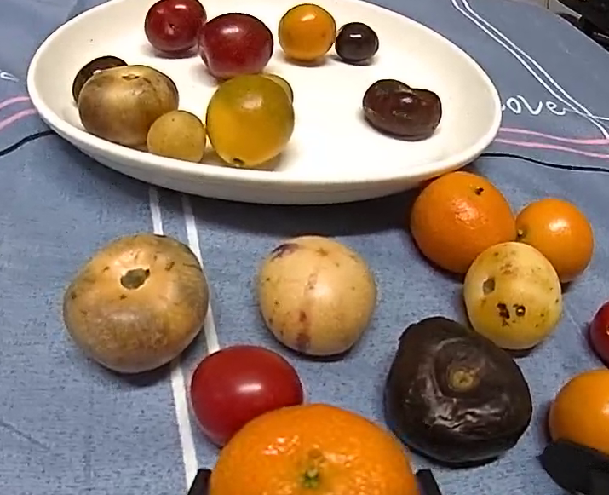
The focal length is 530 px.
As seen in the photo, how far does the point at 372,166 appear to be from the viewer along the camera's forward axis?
0.817 ft

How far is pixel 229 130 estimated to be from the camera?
213 millimetres

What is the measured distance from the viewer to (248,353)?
0.139 m

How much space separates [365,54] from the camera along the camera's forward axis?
1.076 feet

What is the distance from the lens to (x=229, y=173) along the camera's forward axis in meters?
0.183

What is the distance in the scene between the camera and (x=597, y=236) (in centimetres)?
24.8

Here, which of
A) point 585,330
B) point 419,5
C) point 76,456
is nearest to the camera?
point 76,456

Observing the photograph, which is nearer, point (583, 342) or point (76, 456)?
point (76, 456)

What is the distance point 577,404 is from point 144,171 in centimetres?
17.3

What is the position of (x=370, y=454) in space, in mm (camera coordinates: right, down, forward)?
(13, 39, 93)

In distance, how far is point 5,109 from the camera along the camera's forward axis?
0.246 meters

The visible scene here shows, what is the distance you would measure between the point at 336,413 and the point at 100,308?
0.250 ft

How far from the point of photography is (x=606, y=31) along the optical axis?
104.6 centimetres

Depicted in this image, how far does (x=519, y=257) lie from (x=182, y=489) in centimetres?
13.4

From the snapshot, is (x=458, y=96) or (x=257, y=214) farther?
(x=458, y=96)

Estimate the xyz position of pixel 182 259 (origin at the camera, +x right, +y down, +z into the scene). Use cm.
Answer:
(-3.7, 0.3, 15.7)

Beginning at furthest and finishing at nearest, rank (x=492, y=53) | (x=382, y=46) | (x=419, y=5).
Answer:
(x=419, y=5), (x=492, y=53), (x=382, y=46)

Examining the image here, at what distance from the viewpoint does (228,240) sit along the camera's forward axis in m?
0.202

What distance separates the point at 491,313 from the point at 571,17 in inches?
58.39

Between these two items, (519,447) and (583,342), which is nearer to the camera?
(519,447)

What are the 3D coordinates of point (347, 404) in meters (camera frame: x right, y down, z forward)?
(0.013, 0.048, 0.157)

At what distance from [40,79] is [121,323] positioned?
16.3 cm

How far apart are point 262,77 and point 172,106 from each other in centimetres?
4.2
